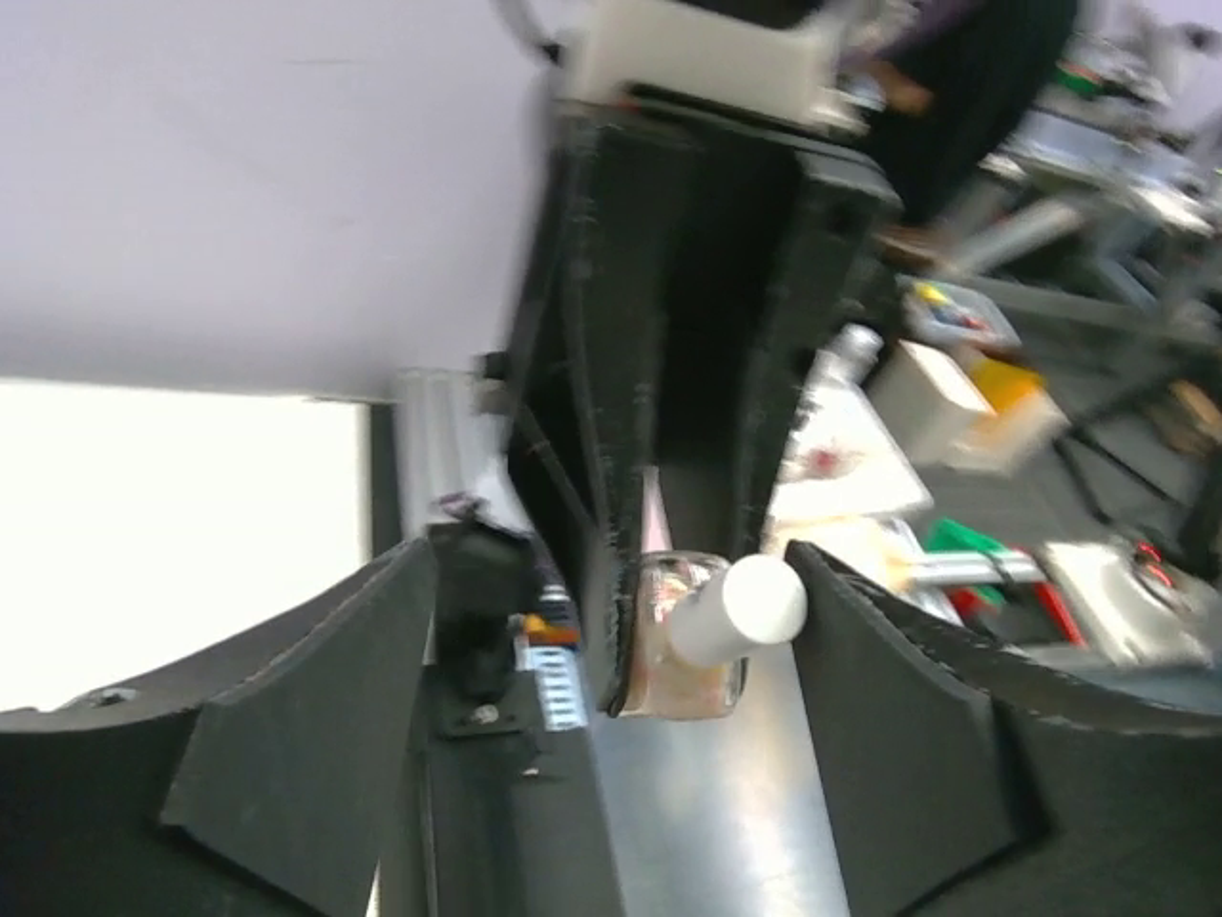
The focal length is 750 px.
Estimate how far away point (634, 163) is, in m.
0.15
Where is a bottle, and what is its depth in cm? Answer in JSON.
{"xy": [707, 612], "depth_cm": 14.4}
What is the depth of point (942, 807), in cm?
7.8
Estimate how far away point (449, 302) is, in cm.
75.6
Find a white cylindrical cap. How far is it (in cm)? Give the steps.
Position in the image: (749, 610)
Opposite edges: (721, 572), (750, 650)
Size in pixels = sqrt((750 - 721)^2 + (650 - 572)^2) = 83 px
Actual size: about 1.5 cm
Distance from the camera = focal length * actual size / size in pixels = 750 * 1.5 / 83 = 13.6 cm
